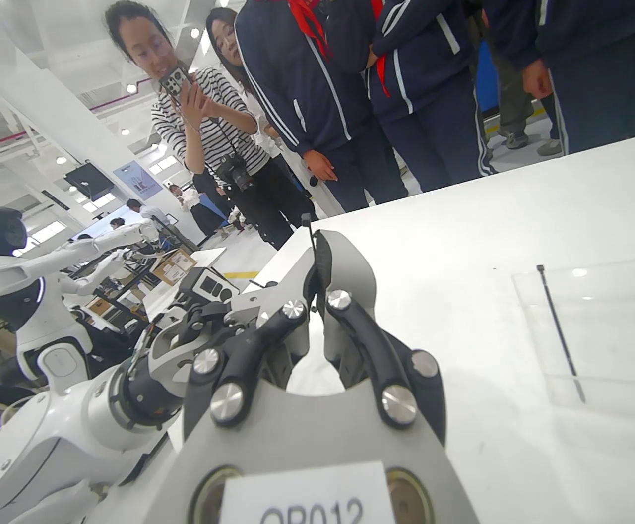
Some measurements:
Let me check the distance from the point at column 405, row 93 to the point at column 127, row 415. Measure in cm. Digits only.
84.7
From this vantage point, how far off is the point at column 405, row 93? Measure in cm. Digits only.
65.5
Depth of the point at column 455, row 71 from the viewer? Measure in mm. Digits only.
601
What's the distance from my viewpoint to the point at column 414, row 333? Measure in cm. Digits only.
26.1
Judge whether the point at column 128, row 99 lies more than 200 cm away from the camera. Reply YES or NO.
YES
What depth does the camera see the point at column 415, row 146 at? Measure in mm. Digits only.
785
